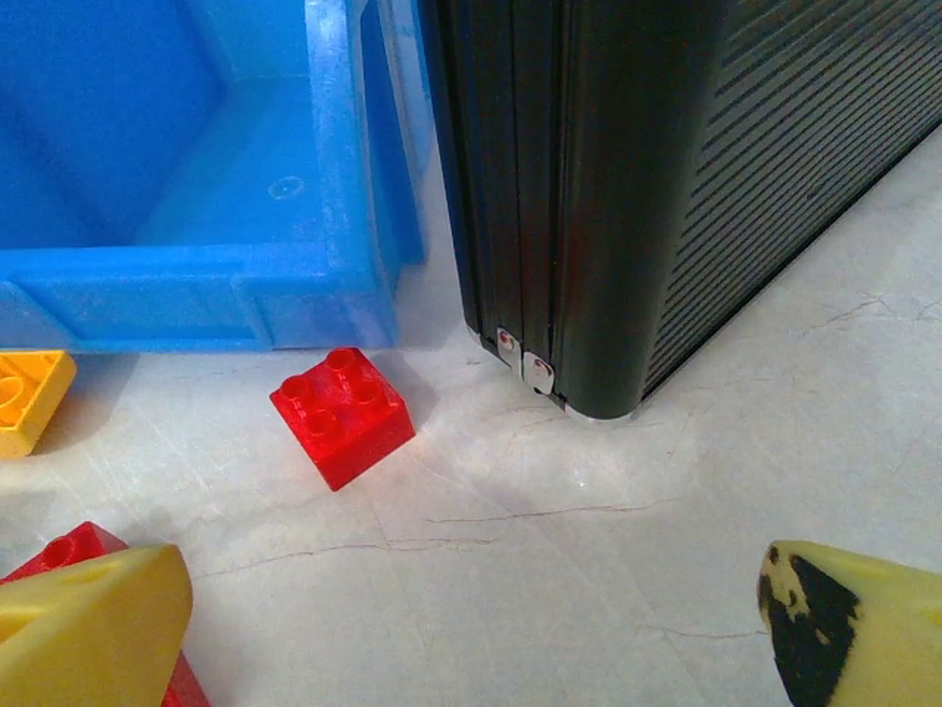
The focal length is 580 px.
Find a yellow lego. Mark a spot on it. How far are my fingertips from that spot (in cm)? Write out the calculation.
Where the fingertips would meet: pixel (473, 573), depth ≈ 9.3 cm
Yellow lego: pixel (34, 376), depth ≈ 19.2 cm
Ahead = object depth − fingertip depth = 19.2 − 9.3 = 9.9 cm
Right of the fingertips ≈ -14.6 cm
Down from the fingertips ≈ -2.8 cm
Total distance = √(ahead² + right² + down²) = √(9.9² + (-14.6)² + (-2.8)²) = 17.9 cm
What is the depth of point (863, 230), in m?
0.22
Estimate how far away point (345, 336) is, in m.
0.19
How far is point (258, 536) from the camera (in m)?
0.17
